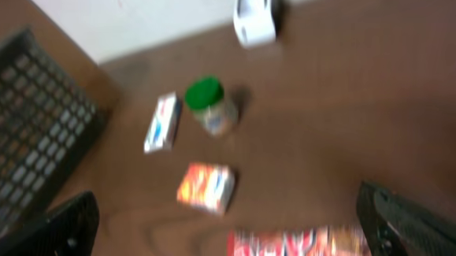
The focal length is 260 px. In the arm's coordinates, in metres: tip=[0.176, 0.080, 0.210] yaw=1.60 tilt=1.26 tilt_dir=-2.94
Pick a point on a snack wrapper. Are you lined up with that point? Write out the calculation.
Snack wrapper: pixel (205, 188)
Where the gripper would land if lowered vertically: below the picture
Gap right in the picture ≈ -0.131 m
Gap up in the picture ≈ 0.137 m
Picture right, in the arm's axes = (cos(yaw), sin(yaw)) = (cos(1.60), sin(1.60)) = (-0.029, 1.000)
Picture up, in the arm's axes = (-sin(yaw), cos(yaw)) = (-1.000, -0.029)
Move = gap right × picture right + gap up × picture up = -0.131 × (-0.029, 1.000) + 0.137 × (-1.000, -0.029) = (-0.133, -0.135) m
Goal = tip + move = (0.176, 0.080) + (-0.133, -0.135) = (0.043, -0.055) m
Distance to move = √((-0.133)² + (-0.135)²) = 0.190 m
Lined up (within 0.02 m)? 0.190 ≥ 0.02, so no
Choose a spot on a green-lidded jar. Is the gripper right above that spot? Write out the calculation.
Green-lidded jar: pixel (214, 110)
Where the gripper would land if lowered vertically: below the picture
Gap right in the picture ≈ -0.101 m
Gap up in the picture ≈ 0.246 m
Picture right, in the arm's axes = (cos(yaw), sin(yaw)) = (cos(1.60), sin(1.60)) = (-0.029, 1.000)
Picture up, in the arm's axes = (-sin(yaw), cos(yaw)) = (-1.000, -0.029)
Move = gap right × picture right + gap up × picture up = -0.101 × (-0.029, 1.000) + 0.246 × (-1.000, -0.029) = (-0.243, -0.108) m
Goal = tip + move = (0.176, 0.080) + (-0.243, -0.108) = (-0.067, -0.028) m
Distance to move = √((-0.243)² + (-0.108)²) = 0.266 m
Lined up (within 0.02 m)? 0.266 ≥ 0.02, so no
